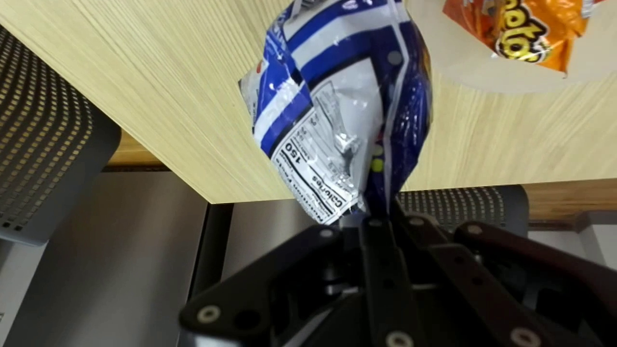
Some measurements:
Query: Checking: how far is the spot at x=386, y=61 from my camera right now in metres?
Result: 0.120 m
Query: Checking: how far is the spot at x=465, y=267 from my camera right now in metres?
Result: 0.093 m
Query: Checking: how far is the spot at x=74, y=293 from my camera right now in metres?
Result: 1.722 m
Query: Checking: how far is the spot at x=311, y=33 from my camera right now in metres?
Result: 0.128 m
Query: Checking: how far is the spot at x=274, y=274 from my camera right now in metres?
Result: 0.100 m
Query: Checking: how far is the spot at x=49, y=76 from my camera right now in metres?
Result: 0.654 m
Query: what depth is the spot at x=409, y=187 at
(in metres)
Result: 0.646 m
